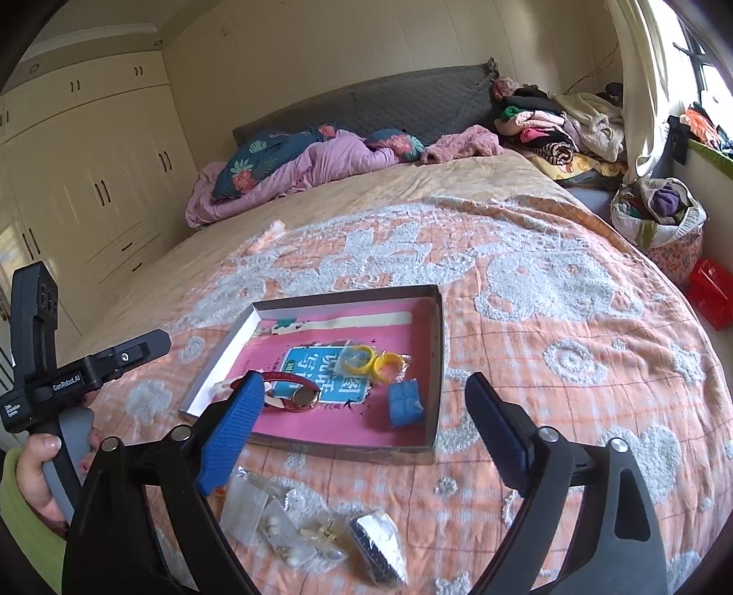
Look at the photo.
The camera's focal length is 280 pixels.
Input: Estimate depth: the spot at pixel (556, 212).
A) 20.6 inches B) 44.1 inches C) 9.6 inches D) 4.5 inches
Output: A
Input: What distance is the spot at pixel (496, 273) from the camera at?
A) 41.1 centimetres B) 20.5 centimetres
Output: A
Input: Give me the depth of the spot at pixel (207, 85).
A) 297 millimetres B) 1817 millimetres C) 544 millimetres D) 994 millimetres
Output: B
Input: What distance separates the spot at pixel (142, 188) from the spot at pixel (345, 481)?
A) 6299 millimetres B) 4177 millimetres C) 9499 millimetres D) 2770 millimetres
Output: D
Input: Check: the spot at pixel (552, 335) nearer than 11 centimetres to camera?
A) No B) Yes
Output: A
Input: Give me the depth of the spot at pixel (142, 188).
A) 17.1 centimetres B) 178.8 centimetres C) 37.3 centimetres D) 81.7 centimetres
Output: B
